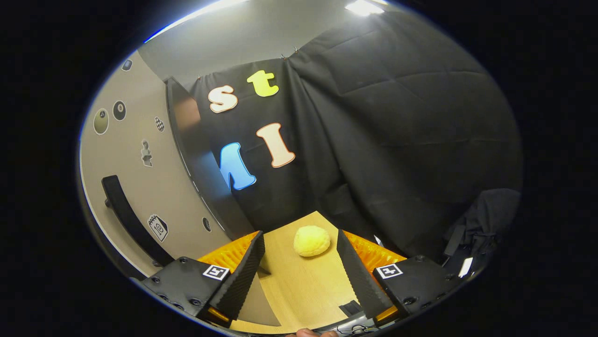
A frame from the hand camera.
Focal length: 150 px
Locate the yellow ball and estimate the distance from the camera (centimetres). x=312, y=240, 56.1 cm
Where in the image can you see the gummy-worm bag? I can't answer that: there isn't a gummy-worm bag in the photo.
